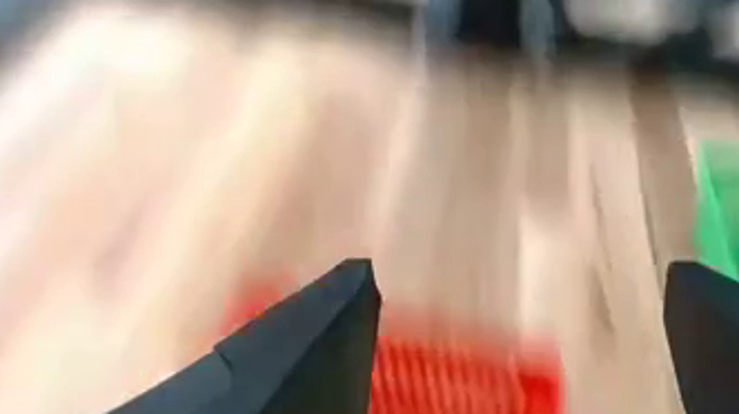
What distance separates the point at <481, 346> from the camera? Approximately 40.8 cm.
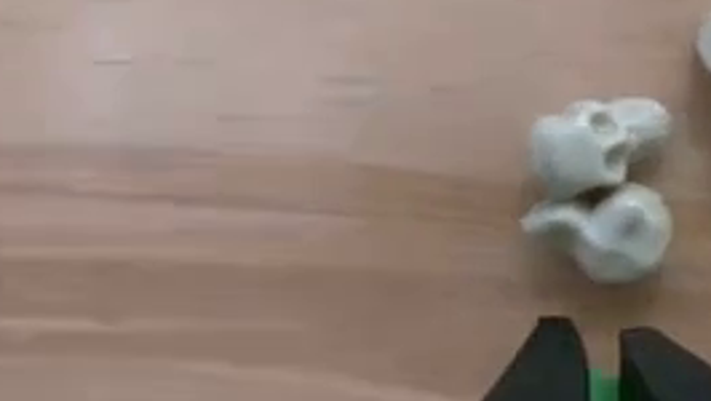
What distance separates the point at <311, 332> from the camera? Approximately 14.1 cm.
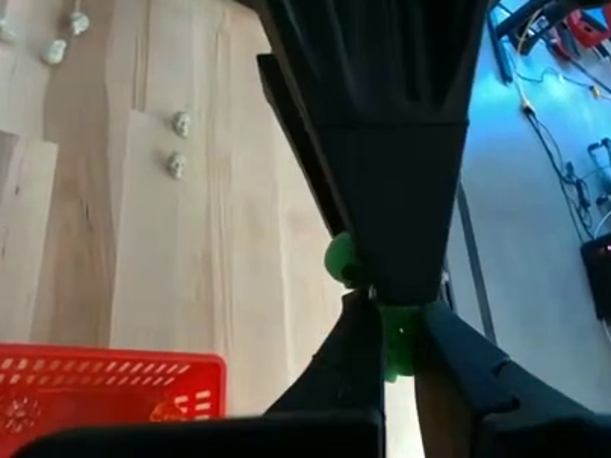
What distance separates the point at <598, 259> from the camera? Approximately 270.8 cm.
